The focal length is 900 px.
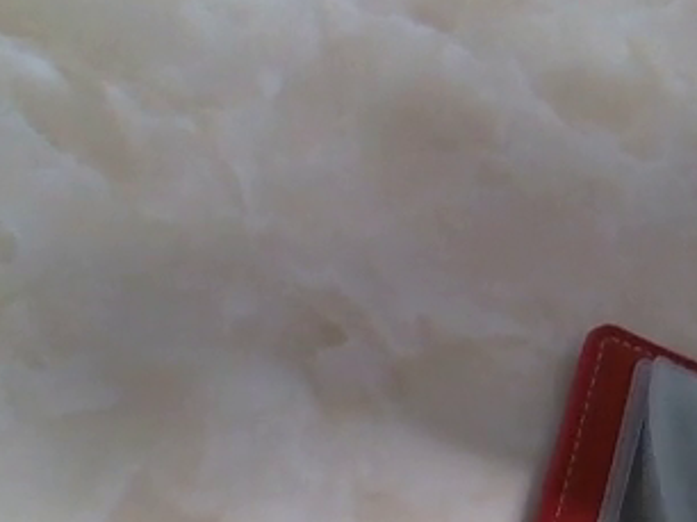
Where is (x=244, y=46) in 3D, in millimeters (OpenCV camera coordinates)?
(-23, -47, 204)

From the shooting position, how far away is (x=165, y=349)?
18.4 centimetres

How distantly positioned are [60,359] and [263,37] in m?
0.083

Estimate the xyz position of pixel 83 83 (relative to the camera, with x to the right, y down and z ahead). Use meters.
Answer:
(-0.055, -0.037, 0.194)

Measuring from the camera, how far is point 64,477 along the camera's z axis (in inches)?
6.84

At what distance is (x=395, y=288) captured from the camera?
0.650ft

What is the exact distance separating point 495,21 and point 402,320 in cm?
7.7

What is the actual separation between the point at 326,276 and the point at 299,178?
22mm

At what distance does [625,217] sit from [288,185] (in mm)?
81

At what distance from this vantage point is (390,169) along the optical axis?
8.05 inches

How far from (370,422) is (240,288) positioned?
0.040m

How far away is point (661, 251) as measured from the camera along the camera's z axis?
21.5cm

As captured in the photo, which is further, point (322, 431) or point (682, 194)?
point (682, 194)

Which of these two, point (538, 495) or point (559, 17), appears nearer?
point (538, 495)

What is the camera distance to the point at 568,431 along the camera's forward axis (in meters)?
0.197

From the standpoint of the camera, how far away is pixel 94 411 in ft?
0.585

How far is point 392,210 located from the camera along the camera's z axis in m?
0.202

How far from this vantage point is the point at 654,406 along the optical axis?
0.203m

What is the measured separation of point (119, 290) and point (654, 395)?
122 millimetres

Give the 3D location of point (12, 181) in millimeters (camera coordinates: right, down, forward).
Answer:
(-68, -16, 186)

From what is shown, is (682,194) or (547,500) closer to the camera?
(547,500)
